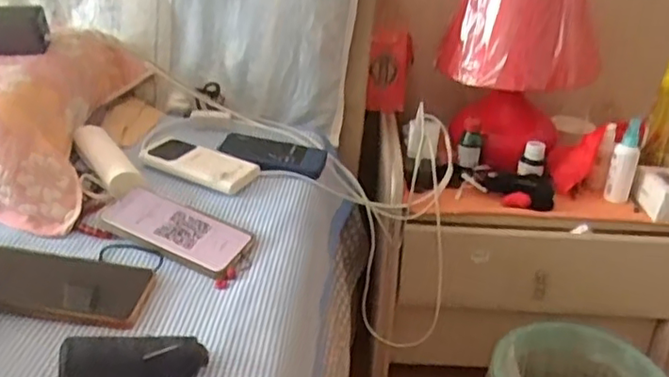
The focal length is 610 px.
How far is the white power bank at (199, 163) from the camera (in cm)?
79.0
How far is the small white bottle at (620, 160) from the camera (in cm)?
97.0
